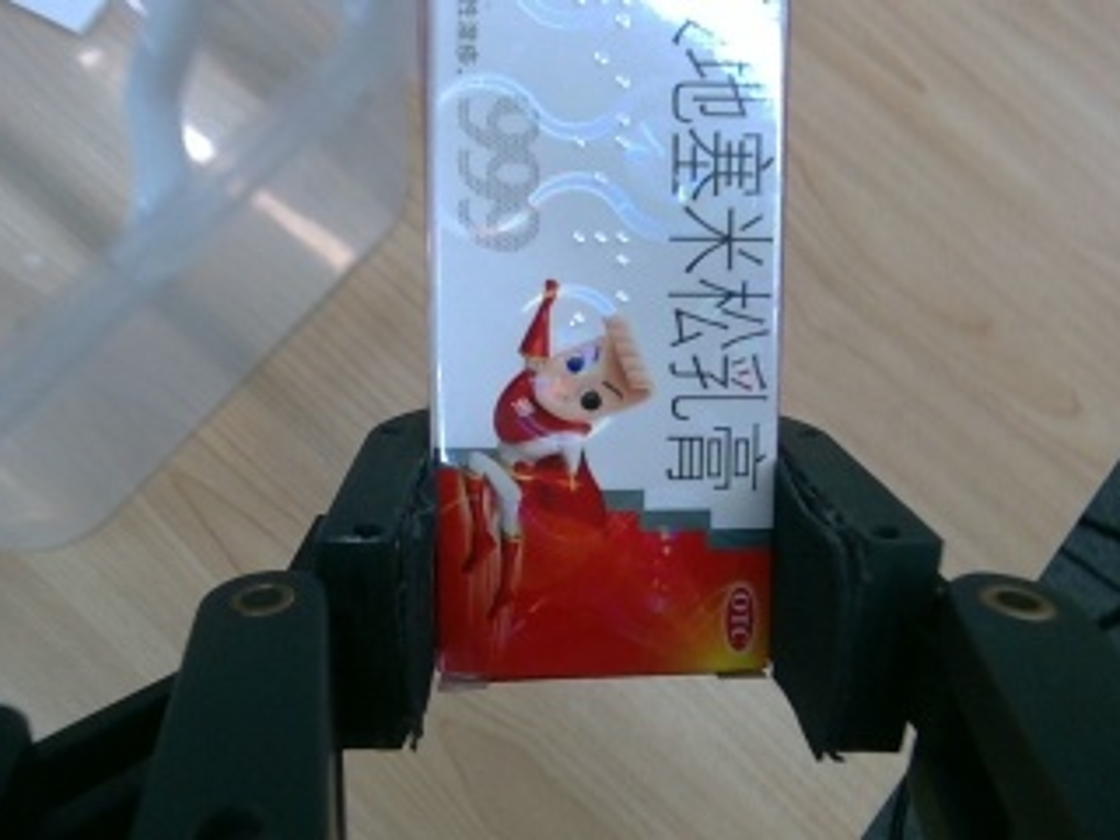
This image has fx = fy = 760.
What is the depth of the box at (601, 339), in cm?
8.7
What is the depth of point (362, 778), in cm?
21.9
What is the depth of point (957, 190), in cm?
27.8
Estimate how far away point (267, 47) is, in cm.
26.0
